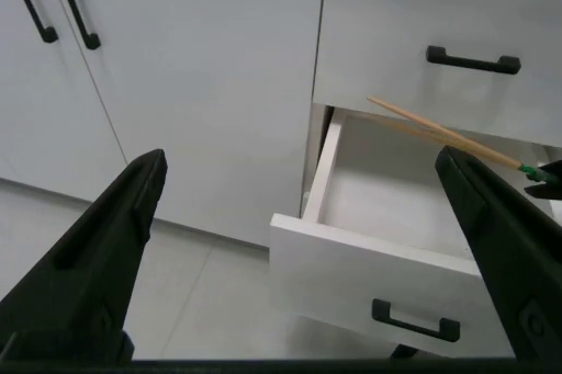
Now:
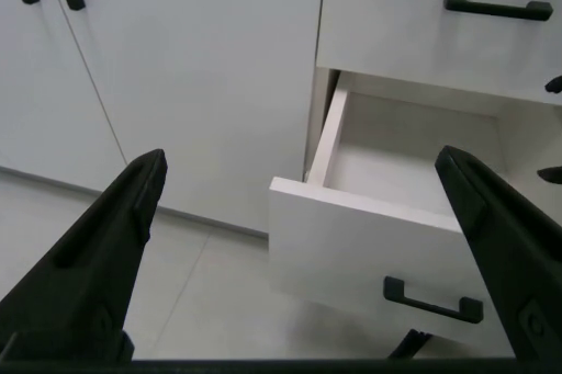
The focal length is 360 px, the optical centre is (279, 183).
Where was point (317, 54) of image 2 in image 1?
[314, 91]
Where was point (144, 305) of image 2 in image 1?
[150, 315]
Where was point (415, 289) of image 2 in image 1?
[399, 311]
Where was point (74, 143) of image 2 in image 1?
[85, 162]
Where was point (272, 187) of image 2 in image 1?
[272, 223]
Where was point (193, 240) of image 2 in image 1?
[197, 252]
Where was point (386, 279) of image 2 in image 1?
[374, 301]
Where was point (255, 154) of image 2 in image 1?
[256, 177]
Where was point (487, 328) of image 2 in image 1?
[465, 345]
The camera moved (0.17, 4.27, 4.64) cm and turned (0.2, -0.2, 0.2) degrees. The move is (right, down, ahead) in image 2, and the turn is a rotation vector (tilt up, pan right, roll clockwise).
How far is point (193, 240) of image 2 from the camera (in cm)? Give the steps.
In image 1: (197, 252)
Lens distortion: small
With the camera's turn undone = (197, 252) rotated by (-0.2, 0.2, -0.2) degrees = (199, 254)
Disparity in y = 254 - 240 = 14 px
Pixels from centre = 254 - 183 = 71 px
Depth = (focal length * move down - pixels from centre * move ahead) / disparity = (360 * 4.27 - 71 * 4.64) / 14 = (1537.2 - 329.44) / 14 = 1207.76 / 14 = 86.3 cm
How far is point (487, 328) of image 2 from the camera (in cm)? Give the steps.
In image 1: (465, 345)
Lens distortion: small
With the camera's turn undone = (465, 345) rotated by (-0.2, 0.2, -0.2) degrees = (467, 346)
Disparity in x = 467 - 487 = -20 px
Pixels from centre = 467 - 279 = 188 px
Depth = (focal length * move right - pixels from centre * move ahead) / disparity = (360 * 0.17 - 188 * 4.64) / (-20) = (61.2 - 872.32) / (-20) = -811.12 / (-20) = 40.6 cm
